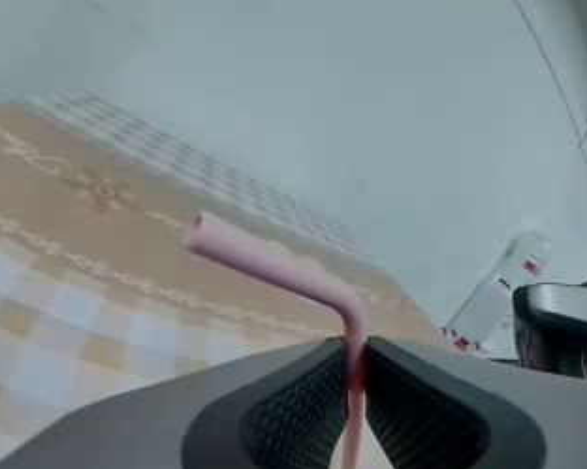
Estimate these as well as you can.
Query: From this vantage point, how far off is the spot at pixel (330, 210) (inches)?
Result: 38.9 inches.
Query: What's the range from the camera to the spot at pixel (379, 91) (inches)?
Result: 31.7 inches.
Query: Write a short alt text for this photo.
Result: Gripper holding a pink straw over a checked tablecloth
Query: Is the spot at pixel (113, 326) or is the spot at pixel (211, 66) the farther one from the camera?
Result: The spot at pixel (211, 66).
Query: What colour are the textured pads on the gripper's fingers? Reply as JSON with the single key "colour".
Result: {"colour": "black"}
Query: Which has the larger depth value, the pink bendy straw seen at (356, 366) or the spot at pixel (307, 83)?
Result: The spot at pixel (307, 83).
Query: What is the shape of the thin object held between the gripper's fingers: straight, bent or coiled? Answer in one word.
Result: Bent
